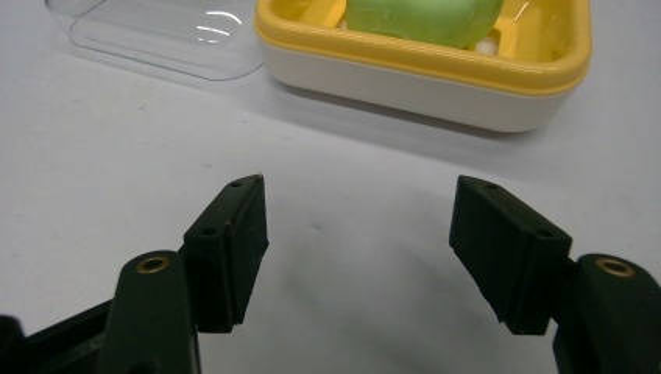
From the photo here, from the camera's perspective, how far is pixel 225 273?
6.9 cm

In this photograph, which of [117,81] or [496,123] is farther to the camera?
[117,81]

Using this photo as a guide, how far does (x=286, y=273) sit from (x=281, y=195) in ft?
0.103

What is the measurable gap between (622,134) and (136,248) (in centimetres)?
20.0

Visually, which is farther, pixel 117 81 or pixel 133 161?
pixel 117 81

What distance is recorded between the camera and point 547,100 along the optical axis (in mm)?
117

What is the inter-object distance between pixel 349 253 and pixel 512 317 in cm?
5.6

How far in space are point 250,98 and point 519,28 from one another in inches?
5.36

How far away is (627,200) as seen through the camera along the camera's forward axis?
0.125 meters

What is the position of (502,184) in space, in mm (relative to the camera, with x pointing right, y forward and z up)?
(67, 130, 1)

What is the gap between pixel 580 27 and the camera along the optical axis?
0.404ft

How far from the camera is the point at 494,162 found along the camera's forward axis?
136 millimetres

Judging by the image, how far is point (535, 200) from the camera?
0.126 m

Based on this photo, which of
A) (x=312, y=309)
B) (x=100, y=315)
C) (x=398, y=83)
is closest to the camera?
(x=100, y=315)

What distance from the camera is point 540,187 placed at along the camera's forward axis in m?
0.129

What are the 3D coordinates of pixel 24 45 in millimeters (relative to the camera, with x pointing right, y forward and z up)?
(-177, 195, 82)

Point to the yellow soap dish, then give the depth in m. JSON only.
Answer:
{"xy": [421, 66], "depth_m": 0.122}

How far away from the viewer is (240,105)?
0.525 ft
